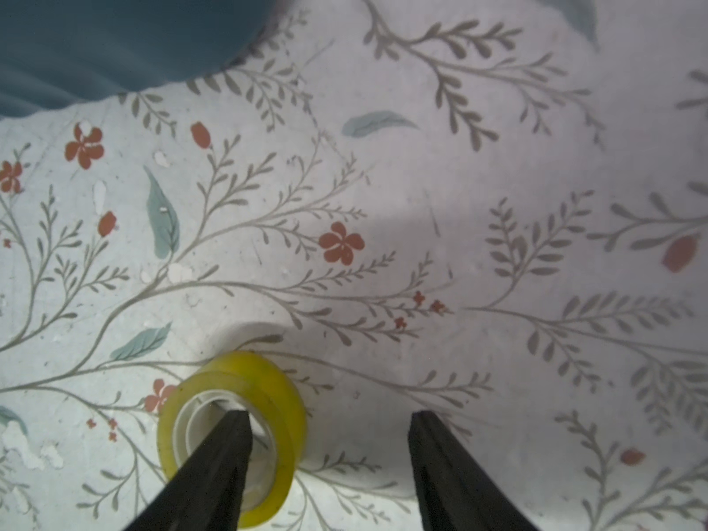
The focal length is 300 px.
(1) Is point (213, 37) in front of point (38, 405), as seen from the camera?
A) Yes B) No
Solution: A) Yes
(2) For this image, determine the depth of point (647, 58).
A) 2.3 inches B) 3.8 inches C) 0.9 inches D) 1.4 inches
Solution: B) 3.8 inches
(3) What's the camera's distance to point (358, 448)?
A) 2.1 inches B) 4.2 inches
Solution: B) 4.2 inches
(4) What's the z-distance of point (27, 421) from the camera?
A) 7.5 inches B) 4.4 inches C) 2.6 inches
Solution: B) 4.4 inches
